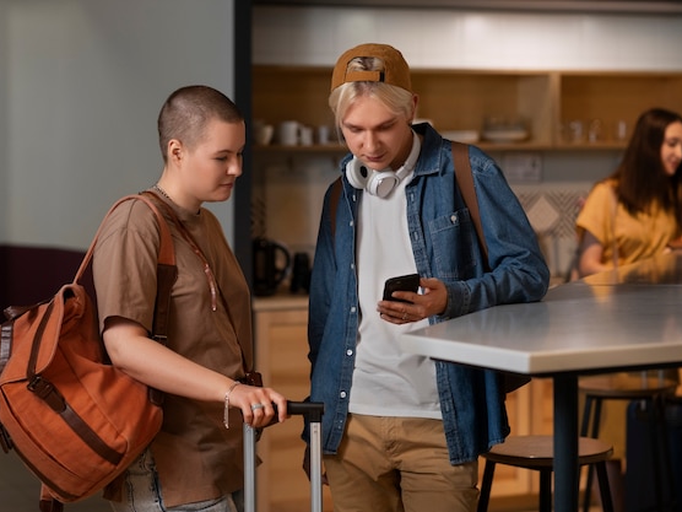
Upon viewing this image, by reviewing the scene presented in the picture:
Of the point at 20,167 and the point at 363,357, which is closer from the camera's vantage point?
the point at 363,357

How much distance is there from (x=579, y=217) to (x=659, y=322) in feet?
9.28

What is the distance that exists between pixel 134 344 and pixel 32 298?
17.1 ft

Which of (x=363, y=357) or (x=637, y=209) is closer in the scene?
(x=363, y=357)

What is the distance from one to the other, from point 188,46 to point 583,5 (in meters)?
2.26

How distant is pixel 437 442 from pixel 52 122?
4.74 metres

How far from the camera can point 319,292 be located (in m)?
2.54

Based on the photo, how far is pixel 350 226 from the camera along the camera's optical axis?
246 centimetres

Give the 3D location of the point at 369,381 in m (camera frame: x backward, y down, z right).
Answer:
(-2.38, 0.25, 0.06)

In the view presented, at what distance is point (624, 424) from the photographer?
538 cm

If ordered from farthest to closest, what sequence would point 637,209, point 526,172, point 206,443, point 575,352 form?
point 526,172, point 637,209, point 206,443, point 575,352

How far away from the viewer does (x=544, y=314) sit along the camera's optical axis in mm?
2218

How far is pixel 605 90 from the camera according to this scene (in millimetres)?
6504

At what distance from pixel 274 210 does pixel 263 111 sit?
0.50 metres

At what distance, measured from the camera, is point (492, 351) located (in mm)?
1778

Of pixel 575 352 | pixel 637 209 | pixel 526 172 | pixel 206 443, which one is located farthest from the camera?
pixel 526 172

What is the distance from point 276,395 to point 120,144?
3.84m

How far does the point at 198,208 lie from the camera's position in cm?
223

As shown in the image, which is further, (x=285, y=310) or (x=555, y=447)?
(x=285, y=310)

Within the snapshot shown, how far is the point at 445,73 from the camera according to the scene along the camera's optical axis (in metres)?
6.07

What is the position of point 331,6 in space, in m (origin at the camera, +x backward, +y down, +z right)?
(-5.89, -1.23, -0.05)

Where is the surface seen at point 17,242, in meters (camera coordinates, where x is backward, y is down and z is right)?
(-7.30, -0.08, -1.99)

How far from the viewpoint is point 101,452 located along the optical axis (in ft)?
6.48
